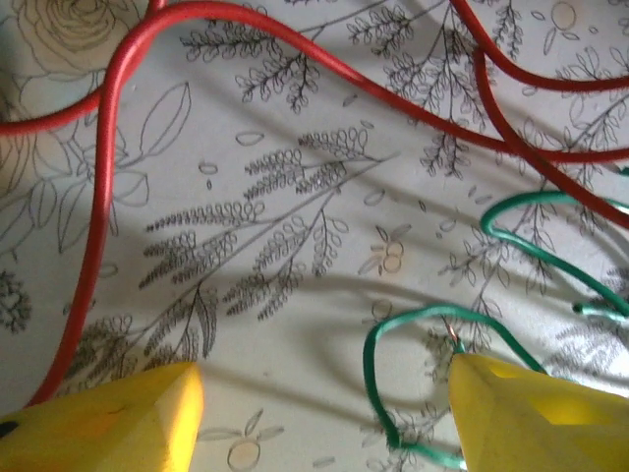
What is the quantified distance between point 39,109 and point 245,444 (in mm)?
96

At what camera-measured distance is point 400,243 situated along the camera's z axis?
0.11m

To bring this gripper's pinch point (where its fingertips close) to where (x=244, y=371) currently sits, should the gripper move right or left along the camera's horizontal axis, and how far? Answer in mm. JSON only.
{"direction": "left", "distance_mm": 21}

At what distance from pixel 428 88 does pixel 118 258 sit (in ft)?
0.31

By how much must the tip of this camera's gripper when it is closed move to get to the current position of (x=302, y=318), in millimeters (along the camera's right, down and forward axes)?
(-6, -13, 7)

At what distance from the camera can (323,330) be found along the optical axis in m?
0.10

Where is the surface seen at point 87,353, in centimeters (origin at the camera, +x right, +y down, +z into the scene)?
(-5.5, 2.8, 9.0)

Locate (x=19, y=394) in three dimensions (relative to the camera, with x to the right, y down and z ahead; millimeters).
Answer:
(-68, 36, 87)

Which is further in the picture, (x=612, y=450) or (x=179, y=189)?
(x=179, y=189)

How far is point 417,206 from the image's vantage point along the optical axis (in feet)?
0.36

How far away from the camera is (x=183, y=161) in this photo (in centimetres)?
9.5

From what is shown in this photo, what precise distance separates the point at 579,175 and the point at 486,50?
50 mm

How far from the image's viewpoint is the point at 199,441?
95 mm

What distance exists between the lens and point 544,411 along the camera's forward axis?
0.239 feet

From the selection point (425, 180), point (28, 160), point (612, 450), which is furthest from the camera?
point (425, 180)

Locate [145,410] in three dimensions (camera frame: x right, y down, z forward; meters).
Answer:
(-0.031, 0.031, 0.068)

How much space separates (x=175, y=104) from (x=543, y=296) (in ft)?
0.39

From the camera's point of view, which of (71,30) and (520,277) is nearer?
(71,30)

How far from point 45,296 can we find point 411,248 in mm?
92

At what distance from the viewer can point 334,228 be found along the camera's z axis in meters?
0.10

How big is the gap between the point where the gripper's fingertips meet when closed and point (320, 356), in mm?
9

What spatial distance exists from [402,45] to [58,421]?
11.8 centimetres

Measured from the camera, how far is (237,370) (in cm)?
9.7

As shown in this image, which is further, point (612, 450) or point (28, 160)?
point (28, 160)

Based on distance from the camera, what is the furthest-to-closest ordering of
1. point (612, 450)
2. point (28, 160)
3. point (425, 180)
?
point (425, 180) → point (28, 160) → point (612, 450)

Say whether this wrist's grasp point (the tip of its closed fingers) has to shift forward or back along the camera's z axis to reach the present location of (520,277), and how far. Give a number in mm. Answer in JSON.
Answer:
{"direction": "forward", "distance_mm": 22}

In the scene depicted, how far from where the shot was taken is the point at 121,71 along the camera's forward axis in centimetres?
7.1
